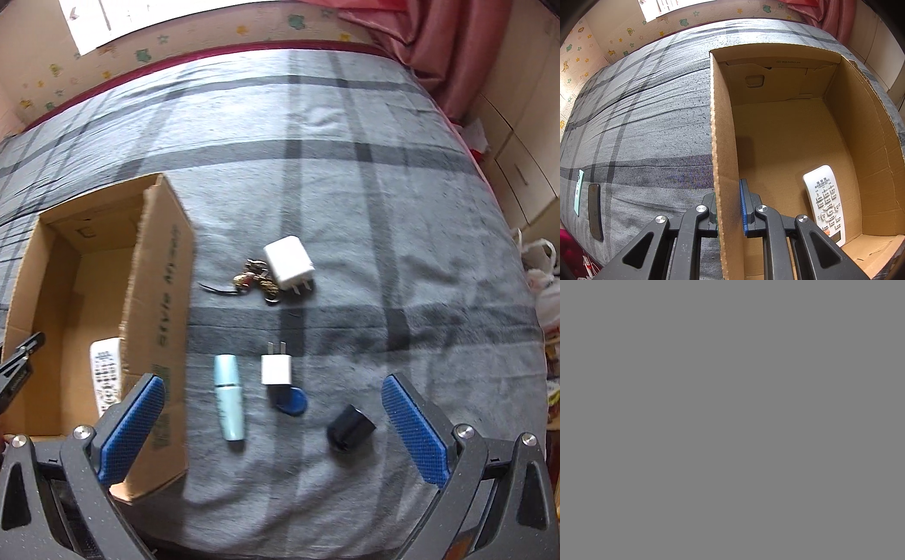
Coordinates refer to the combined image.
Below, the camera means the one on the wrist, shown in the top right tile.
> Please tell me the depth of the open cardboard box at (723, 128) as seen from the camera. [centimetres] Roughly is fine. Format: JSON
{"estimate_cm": 10}
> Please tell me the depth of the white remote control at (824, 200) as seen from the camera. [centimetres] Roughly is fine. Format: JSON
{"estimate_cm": 13}
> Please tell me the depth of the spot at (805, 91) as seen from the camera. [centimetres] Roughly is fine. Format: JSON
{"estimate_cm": 20}
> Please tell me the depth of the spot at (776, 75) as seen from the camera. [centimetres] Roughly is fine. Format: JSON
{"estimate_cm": 17}
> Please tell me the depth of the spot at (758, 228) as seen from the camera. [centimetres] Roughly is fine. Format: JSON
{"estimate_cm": 7}
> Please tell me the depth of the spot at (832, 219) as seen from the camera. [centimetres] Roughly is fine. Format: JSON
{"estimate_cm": 12}
